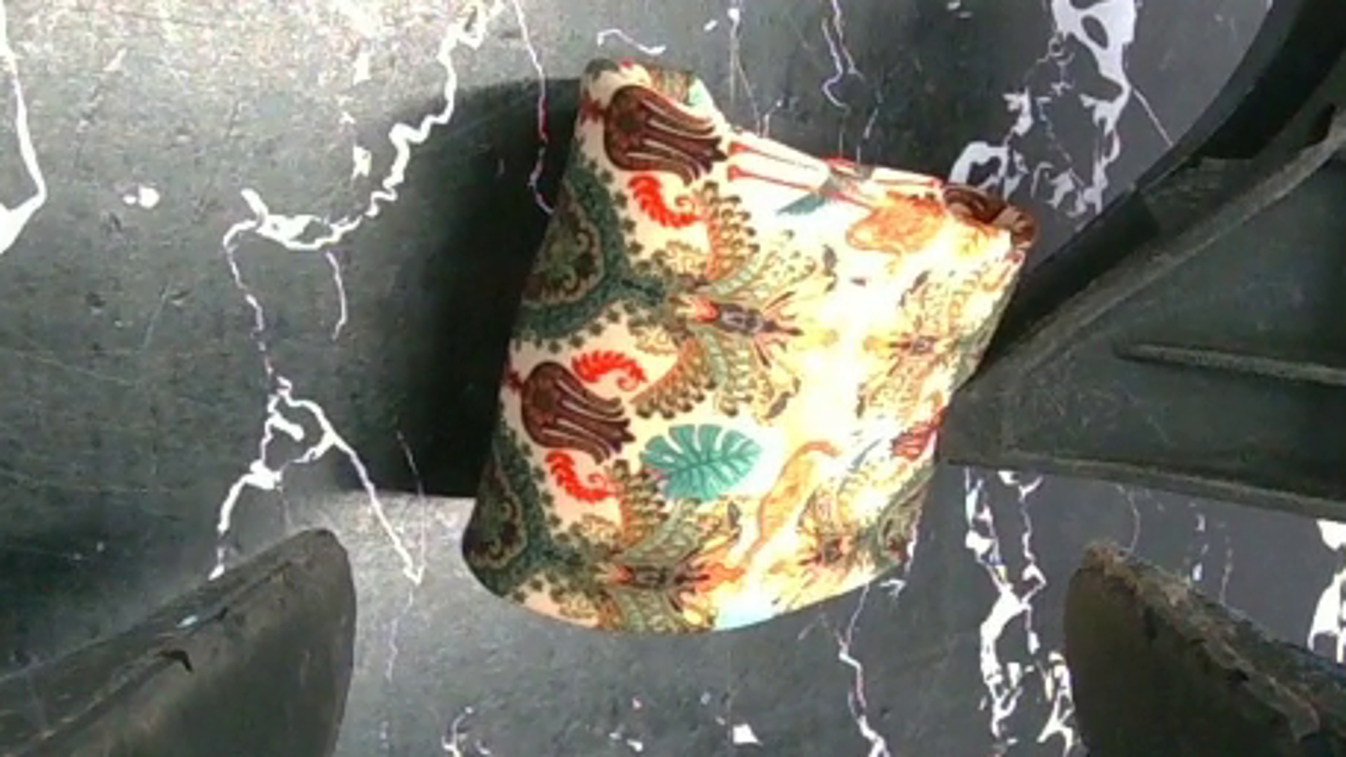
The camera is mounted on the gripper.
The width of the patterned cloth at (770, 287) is 0.07 meters.
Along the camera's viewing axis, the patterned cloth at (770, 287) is 0.17 meters out.
